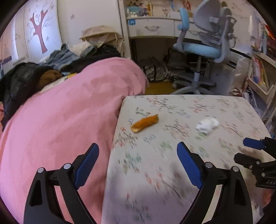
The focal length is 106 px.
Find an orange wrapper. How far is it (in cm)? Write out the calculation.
Pixel: (144, 123)
Endpoints: (131, 129), (158, 116)
Apparent size = sqrt((158 - 131)**2 + (129 - 116)**2) = 30 px
Real size ~ 6.4 cm
Distance = focal length * real size / apparent size = 106 * 6.4 / 30 = 22.6 cm
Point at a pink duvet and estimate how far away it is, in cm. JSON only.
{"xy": [60, 120], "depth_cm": 18.2}
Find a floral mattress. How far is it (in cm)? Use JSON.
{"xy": [155, 163], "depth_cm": 16.2}
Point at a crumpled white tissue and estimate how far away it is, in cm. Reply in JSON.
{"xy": [207, 124], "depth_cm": 20.3}
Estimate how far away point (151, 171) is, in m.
0.152
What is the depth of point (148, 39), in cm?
116.3
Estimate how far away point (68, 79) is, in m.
0.339
